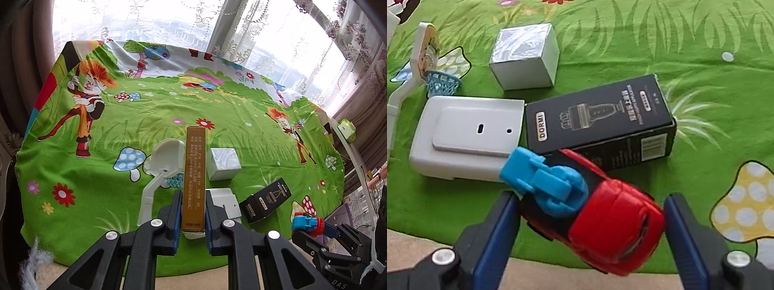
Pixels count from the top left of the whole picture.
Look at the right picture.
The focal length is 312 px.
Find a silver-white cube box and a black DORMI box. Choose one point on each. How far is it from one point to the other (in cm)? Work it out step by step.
Silver-white cube box: pixel (526, 56), depth: about 21.9 cm
Black DORMI box: pixel (603, 120), depth: about 17.3 cm
Difference in the image plane: about 7.0 cm
Depth difference = 21.9 - 17.3 = 4.6 cm
Distance = sqrt(difference in the image plane^2 + depth difference^2) = sqrt(7.0^2 + 4.6^2) = 8.4 cm
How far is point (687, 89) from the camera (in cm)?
22.4
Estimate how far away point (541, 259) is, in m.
0.170
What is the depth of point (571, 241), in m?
0.095
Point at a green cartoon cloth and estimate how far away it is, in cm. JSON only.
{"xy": [689, 29], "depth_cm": 26.2}
